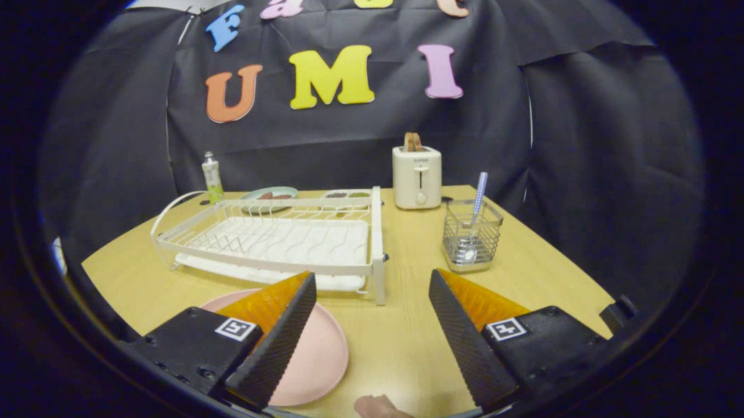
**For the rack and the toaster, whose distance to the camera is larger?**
the toaster

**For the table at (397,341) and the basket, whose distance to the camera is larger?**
the basket

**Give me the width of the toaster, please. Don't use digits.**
five inches

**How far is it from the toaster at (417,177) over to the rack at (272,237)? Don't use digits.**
fifteen inches

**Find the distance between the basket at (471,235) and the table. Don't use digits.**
nine inches

